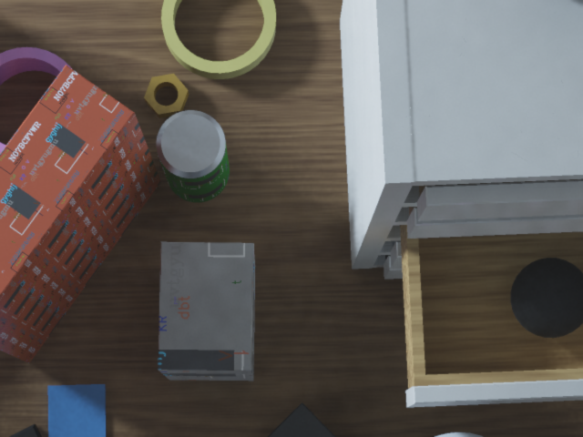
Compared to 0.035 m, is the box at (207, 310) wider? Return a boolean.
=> true
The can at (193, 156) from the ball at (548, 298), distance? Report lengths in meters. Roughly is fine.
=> about 0.3 m
